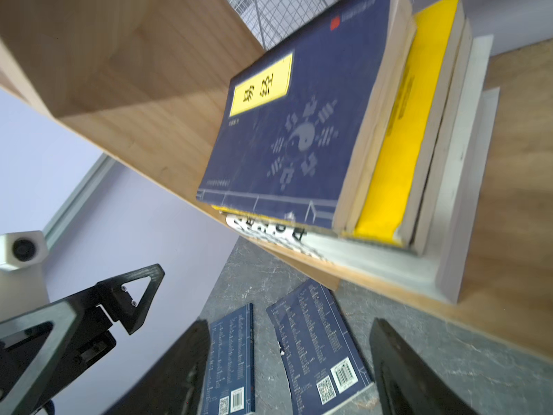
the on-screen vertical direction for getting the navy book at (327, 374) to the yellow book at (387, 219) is up
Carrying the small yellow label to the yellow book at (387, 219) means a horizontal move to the right in the frame.
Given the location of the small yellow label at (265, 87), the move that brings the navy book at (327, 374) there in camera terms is 8.0 cm to the left, 34.1 cm up and 15.3 cm back.
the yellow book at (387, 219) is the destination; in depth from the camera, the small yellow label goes closer
